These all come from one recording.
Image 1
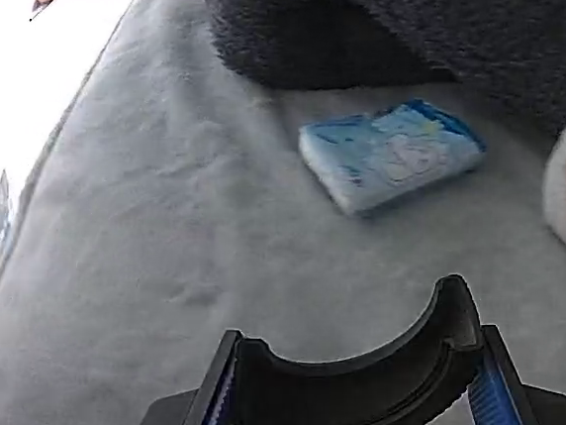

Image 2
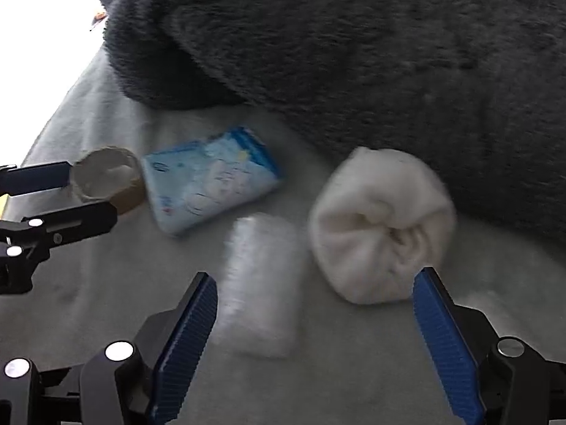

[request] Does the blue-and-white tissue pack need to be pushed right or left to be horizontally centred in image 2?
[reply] right
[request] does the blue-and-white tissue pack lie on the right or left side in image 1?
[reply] right
